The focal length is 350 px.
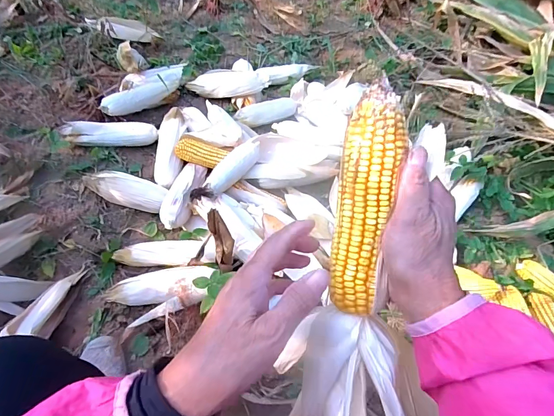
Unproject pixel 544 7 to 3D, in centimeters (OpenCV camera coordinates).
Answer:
(82.0, -61.6, 111.1)

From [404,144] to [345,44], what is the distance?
1.07 meters

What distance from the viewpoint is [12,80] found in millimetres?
995

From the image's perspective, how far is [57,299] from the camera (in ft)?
2.11

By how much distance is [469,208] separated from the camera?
84.6cm

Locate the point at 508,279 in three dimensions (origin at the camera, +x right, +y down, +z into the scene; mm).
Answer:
(491, 152, 772)

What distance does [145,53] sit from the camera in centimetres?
111.5

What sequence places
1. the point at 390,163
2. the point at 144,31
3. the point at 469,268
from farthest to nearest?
1. the point at 144,31
2. the point at 469,268
3. the point at 390,163

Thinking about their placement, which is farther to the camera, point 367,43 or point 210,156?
point 367,43

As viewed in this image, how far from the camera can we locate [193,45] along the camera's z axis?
1151 mm

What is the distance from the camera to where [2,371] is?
0.29 meters

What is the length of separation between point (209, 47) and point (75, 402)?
1.13m

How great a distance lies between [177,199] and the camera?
73.0cm

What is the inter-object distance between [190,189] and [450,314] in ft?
2.02

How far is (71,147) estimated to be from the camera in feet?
2.86

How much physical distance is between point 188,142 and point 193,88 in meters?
0.27

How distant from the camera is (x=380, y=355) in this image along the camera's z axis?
293 mm

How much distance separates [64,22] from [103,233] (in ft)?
2.72

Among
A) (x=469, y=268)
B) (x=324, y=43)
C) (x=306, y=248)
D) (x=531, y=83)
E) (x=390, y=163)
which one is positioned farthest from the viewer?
(x=324, y=43)

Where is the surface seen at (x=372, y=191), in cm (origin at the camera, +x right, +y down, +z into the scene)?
(7.2, -1.3, 27.2)

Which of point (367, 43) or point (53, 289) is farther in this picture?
point (367, 43)

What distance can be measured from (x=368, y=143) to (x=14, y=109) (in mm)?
1068
